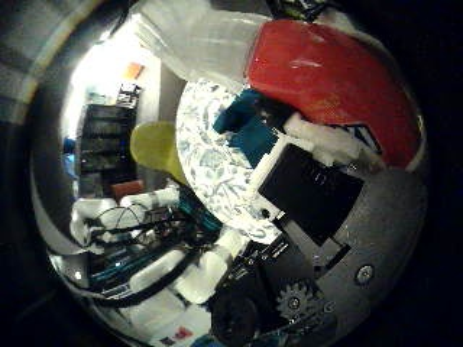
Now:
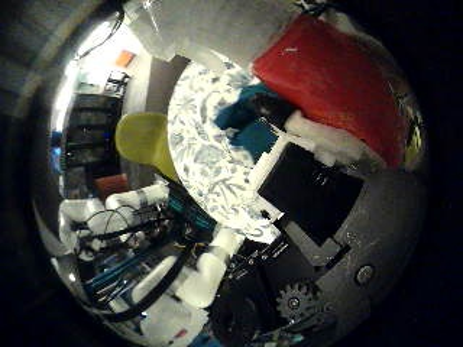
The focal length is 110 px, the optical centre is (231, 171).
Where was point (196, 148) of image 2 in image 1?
[200, 152]
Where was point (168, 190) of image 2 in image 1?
[178, 193]
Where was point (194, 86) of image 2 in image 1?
[196, 95]
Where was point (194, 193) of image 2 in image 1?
[200, 194]
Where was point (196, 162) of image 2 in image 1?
[201, 165]
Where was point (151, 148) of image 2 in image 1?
[163, 154]
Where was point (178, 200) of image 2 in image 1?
[188, 202]
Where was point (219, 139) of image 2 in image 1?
[220, 143]
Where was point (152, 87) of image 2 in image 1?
[163, 97]
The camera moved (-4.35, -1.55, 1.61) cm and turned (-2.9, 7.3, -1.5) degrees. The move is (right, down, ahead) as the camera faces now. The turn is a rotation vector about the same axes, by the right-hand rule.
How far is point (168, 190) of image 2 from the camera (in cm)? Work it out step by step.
Match in image 1: (178, 193)
Lens distortion: too large to triangulate
Depth ≈ 56.6 cm
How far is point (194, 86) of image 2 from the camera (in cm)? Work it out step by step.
Match in image 1: (196, 95)
Lens distortion: too large to triangulate
Depth ≈ 35.7 cm
